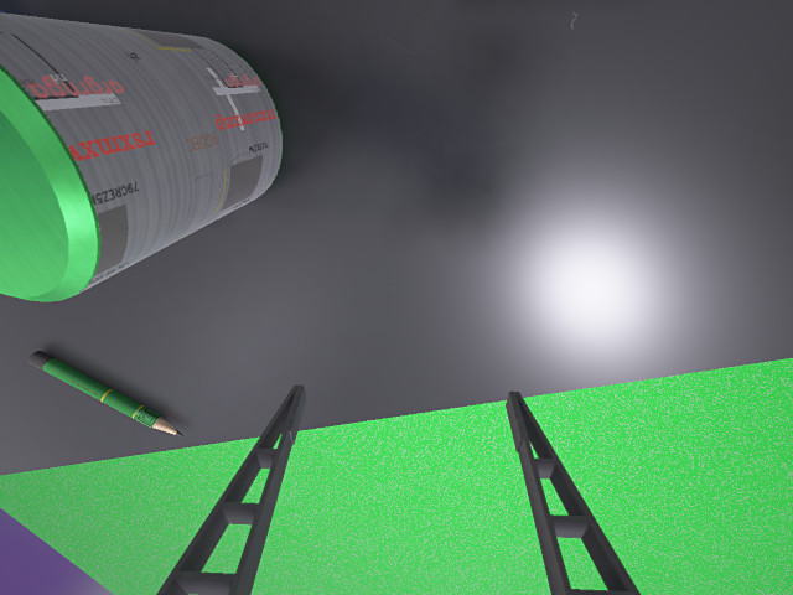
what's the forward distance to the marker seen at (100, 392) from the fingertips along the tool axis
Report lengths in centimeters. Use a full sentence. The forward distance from the fingertips along the gripper's pointing direction to the marker seen at (100, 392) is 10.3cm.
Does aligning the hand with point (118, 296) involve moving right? No.
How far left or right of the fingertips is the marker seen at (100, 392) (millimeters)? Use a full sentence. The off-center distance of the marker seen at (100, 392) from the gripper centerline is 249mm to the left.
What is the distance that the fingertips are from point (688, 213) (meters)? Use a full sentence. The gap from the gripper tips to point (688, 213) is around 0.142m.
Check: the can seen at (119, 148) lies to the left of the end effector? Yes.
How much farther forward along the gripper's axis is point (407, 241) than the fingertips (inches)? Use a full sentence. To be level with point (407, 241), the gripper must still advance 3.2in.
